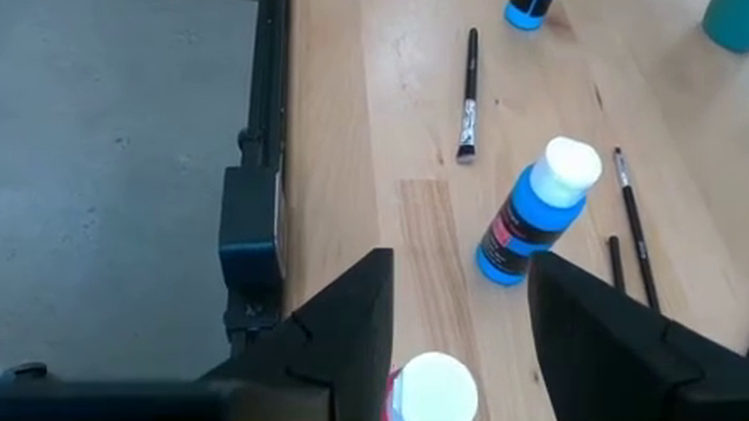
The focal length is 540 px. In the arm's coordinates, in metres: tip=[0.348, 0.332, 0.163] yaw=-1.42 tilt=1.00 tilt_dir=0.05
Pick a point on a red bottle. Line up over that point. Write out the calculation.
Red bottle: at (423, 405)
Spot straight below the gripper: (412, 382)
Error right in the picture ≈ 0.004 m
Error up in the picture ≈ -0.006 m
Picture right, in the arm's axes = (cos(yaw), sin(yaw)) = (cos(-1.42), sin(-1.42)) = (0.150, -0.989)
Picture up, in the arm's axes = (-sin(yaw), cos(yaw)) = (0.989, 0.150)
Move = error right × picture right + error up × picture up = 0.004 × (0.150, -0.989) + (-0.006) × (0.989, 0.150) = (-0.005, -0.005) m
Target = tip + move = (0.348, 0.332) + (-0.005, -0.005) = (0.343, 0.327) m
Distance to move = √((-0.005)² + (-0.005)²) = 0.007 m
Already lined up (within 0.02 m)? 0.007 < 0.02, so yes
